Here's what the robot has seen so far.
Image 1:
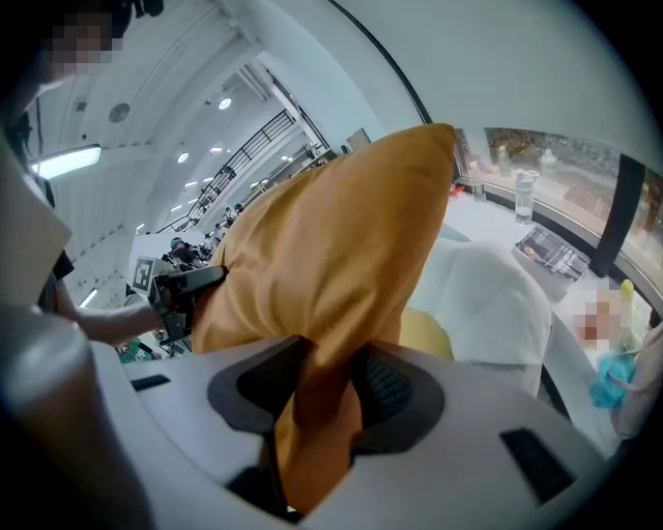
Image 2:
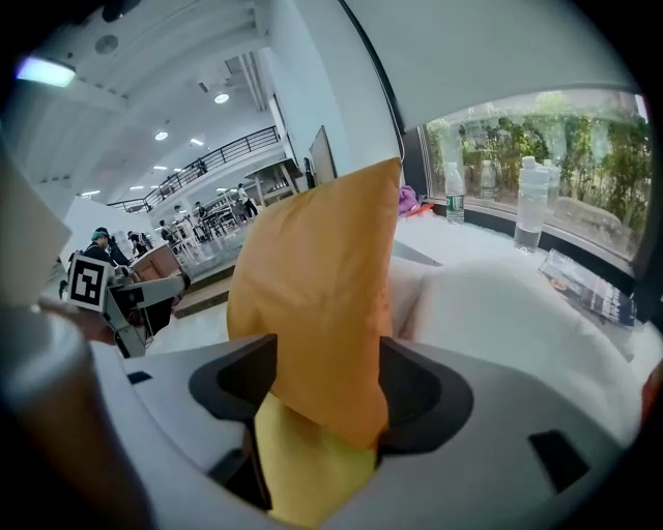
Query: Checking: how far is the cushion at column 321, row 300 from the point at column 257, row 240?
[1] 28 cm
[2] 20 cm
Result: 2
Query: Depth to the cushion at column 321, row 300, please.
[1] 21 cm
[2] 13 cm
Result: 1
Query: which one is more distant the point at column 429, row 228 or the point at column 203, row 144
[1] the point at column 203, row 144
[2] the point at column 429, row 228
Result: 1
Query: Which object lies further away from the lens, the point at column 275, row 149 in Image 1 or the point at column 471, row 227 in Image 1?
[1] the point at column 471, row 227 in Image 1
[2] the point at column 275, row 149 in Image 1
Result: 2
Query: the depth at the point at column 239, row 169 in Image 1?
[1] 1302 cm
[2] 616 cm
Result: 2
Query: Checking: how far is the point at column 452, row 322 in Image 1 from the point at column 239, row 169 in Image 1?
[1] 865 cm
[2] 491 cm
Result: 1
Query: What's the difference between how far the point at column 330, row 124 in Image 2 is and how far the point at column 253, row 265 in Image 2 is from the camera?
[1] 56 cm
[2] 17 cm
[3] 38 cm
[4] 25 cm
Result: 3
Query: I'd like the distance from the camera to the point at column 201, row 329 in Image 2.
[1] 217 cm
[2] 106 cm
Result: 2
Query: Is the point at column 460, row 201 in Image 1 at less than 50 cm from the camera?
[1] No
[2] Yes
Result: 1
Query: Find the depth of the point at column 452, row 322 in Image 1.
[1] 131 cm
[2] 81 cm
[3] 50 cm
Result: 3
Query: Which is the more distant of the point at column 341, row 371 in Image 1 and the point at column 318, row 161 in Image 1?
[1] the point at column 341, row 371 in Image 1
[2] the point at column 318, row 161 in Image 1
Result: 2
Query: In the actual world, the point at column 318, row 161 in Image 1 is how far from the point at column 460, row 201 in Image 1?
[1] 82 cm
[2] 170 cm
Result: 2
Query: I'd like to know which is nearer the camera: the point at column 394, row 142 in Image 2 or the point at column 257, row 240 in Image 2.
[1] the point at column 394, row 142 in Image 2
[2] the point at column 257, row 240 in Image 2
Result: 2
